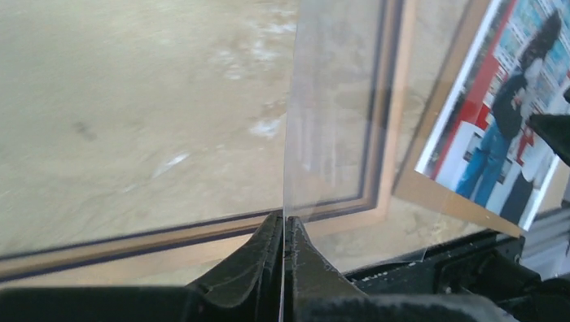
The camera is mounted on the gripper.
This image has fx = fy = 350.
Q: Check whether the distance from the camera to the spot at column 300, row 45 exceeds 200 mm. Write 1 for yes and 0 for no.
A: 1
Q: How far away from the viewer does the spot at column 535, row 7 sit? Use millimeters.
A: 367 mm.
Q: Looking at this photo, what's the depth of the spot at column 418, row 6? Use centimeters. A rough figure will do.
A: 29 cm.
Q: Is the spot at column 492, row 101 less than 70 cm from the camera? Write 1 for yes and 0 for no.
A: 1
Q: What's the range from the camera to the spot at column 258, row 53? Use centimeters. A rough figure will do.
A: 23 cm.
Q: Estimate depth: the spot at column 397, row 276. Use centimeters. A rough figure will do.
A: 38 cm.
